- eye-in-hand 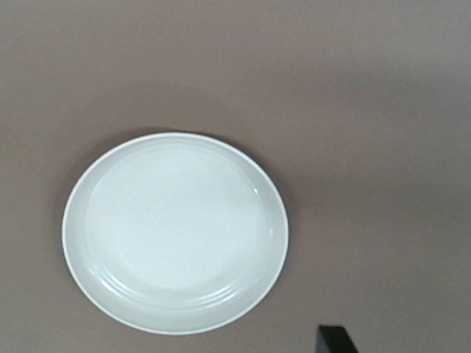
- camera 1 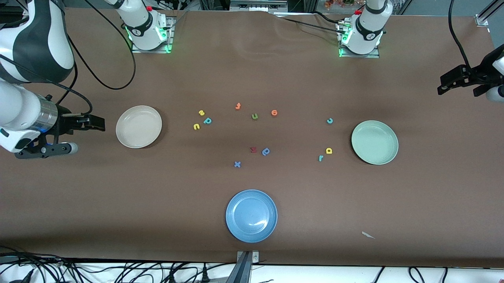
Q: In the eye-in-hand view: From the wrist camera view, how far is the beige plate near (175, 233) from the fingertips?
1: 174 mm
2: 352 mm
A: 2
